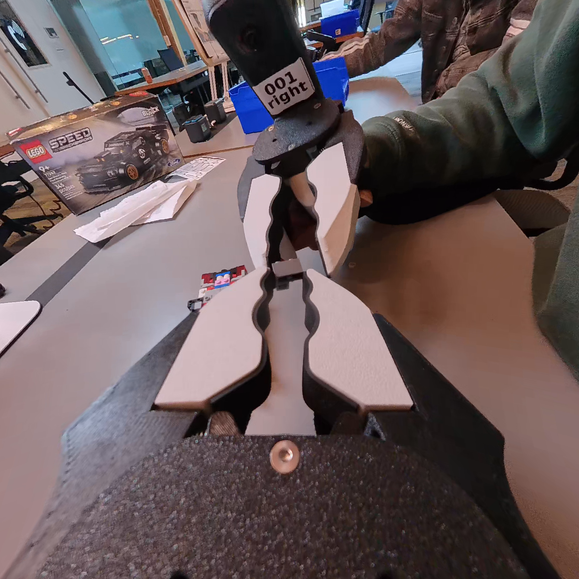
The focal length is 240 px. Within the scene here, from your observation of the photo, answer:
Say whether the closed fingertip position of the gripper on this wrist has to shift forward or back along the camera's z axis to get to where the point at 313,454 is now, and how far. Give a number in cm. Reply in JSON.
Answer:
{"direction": "back", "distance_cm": 9.4}

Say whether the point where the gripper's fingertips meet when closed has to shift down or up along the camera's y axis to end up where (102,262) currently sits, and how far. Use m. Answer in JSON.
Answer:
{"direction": "up", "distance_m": 0.031}

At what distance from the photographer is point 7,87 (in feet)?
11.501

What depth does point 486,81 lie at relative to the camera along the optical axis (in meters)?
0.264

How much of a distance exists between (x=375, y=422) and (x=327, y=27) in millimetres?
3010

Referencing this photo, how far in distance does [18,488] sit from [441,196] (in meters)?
0.474

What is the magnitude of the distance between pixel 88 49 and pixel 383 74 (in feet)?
20.826

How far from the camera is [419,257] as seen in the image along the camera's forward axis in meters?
0.253

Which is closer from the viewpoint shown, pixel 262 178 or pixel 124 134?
pixel 262 178

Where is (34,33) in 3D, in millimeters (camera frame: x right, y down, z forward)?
(-3966, -3985, 3783)

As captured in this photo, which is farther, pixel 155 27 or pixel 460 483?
pixel 155 27

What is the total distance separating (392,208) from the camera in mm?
300

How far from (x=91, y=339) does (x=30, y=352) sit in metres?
0.071

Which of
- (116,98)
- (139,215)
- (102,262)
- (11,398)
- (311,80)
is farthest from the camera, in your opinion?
(116,98)

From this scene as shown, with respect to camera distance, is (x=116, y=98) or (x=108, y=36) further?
(x=108, y=36)

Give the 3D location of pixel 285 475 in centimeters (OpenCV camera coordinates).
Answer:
(-0.1, 3.6, 4.7)

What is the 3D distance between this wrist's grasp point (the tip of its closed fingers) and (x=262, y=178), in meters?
0.087

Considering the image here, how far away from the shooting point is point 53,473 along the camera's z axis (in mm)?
176

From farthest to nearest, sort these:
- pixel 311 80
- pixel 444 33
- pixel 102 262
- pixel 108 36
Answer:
pixel 108 36 > pixel 444 33 > pixel 102 262 > pixel 311 80

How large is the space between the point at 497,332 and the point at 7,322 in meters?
0.523

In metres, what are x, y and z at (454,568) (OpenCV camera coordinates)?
(0.025, 0.042, 0.037)

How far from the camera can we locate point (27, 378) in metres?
0.241

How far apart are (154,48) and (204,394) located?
7.258 metres

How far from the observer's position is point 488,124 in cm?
26.2

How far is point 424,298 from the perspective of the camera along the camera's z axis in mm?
217

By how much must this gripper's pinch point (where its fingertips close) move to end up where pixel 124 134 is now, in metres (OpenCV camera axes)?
(-0.332, -0.304, 0.348)

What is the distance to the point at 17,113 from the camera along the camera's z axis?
11.849ft
